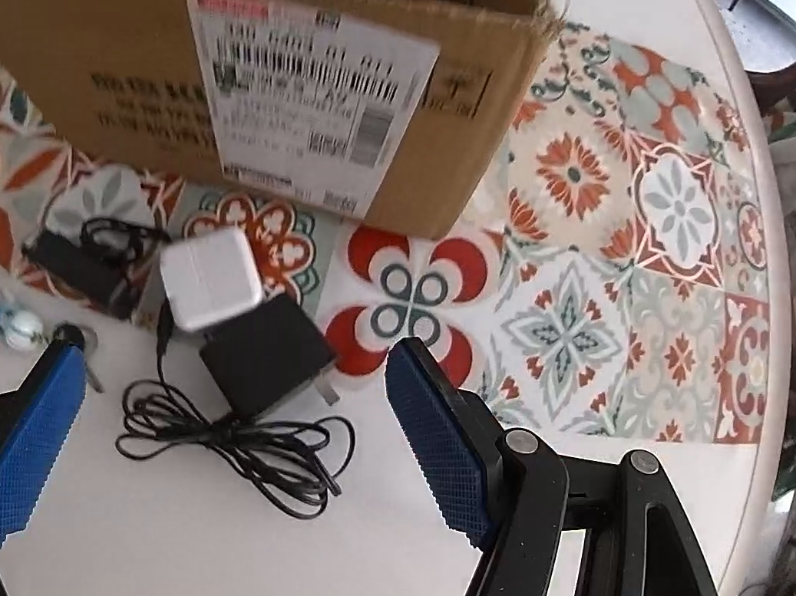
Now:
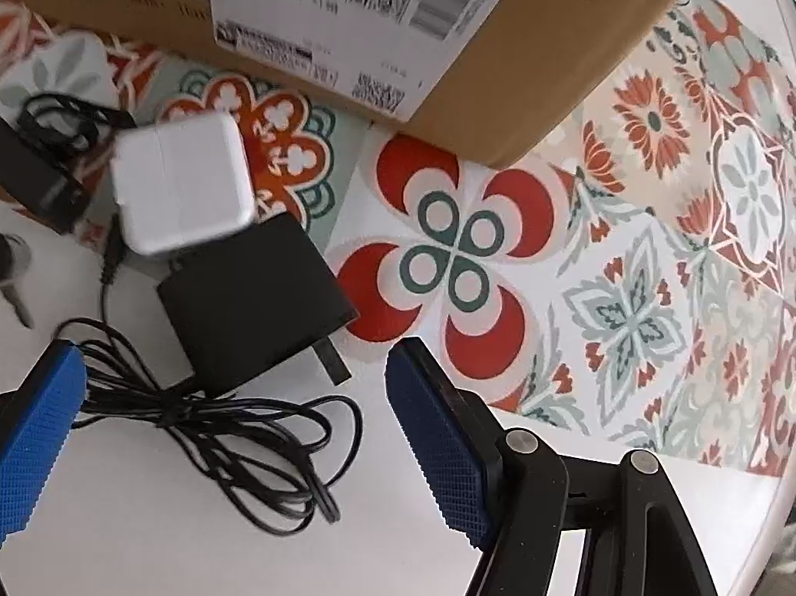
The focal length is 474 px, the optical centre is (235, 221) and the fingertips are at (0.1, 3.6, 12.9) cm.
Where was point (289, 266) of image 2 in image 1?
[290, 330]
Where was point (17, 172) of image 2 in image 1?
[85, 277]
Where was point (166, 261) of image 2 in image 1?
[203, 334]
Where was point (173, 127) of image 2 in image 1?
[200, 240]
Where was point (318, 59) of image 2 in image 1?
[295, 184]
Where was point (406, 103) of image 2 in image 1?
[360, 206]
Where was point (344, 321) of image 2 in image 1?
[333, 364]
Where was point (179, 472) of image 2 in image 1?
[224, 482]
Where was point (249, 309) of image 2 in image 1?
[265, 359]
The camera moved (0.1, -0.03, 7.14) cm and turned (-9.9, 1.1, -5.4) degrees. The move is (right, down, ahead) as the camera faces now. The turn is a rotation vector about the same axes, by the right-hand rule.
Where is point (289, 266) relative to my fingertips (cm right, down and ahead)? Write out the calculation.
Same point in image 1: (290, 330)
Lens distortion: too large to triangulate
Estimated depth ≈ 14.2 cm
Right of the camera = (x − centre x) × depth / focal length = (289 − 235) × 14.2 / 474 = 1.6 cm
Down from the camera = (y − centre y) × depth / focal length = (266 − 221) × 14.2 / 474 = 1.3 cm
From the fingertips = (right, down, depth) − fingertips = (1.6, 1.3, 14.2) − (0.1, 3.6, 12.9) = (1.5, -2.3, 1.3) cm
If I closed now, would that point be between the fingertips? no
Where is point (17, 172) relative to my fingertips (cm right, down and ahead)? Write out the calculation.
Same point in image 1: (85, 277)
Lens distortion: too large to triangulate
Estimated depth ≈ 16.5 cm
Right of the camera ≈ -8.2 cm
Down from the camera ≈ -1.9 cm
From the fingertips = (right, down, depth) − fingertips = (-8.2, -1.9, 16.5) − (0.1, 3.6, 12.9) = (-8.3, -5.5, 3.6) cm
If I closed now, would that point be between the fingertips? no
